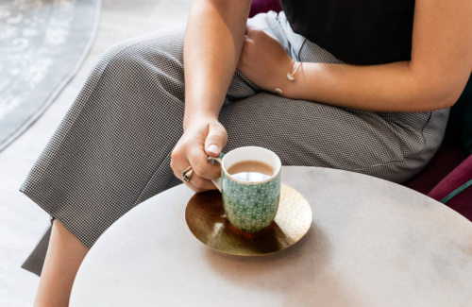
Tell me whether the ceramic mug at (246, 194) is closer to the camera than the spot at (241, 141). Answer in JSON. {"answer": true}
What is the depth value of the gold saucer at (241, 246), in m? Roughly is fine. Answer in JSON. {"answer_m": 0.90}
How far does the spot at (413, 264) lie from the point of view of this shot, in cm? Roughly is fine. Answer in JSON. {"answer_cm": 88}
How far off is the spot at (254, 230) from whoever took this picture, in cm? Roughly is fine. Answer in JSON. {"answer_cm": 91}
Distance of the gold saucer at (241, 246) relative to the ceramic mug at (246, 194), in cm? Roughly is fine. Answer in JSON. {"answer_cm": 8}
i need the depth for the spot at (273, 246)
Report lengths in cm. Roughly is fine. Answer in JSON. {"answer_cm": 90}
